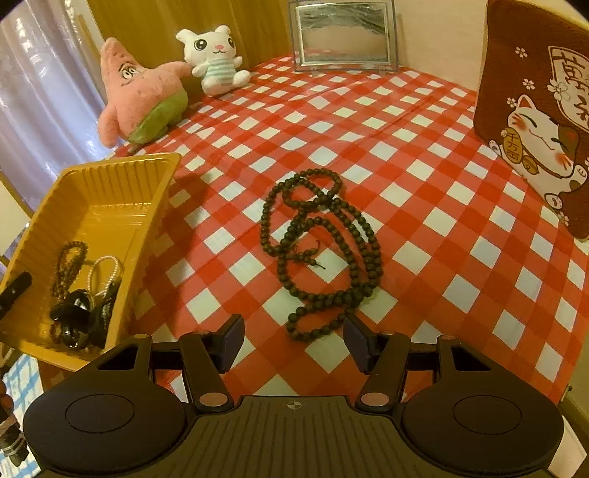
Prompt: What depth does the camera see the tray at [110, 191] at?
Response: 33.2 centimeters

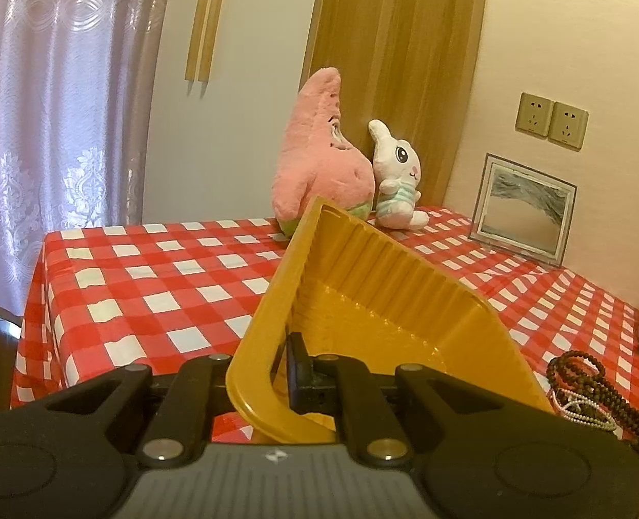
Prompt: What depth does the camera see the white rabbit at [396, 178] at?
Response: 63.8 centimeters

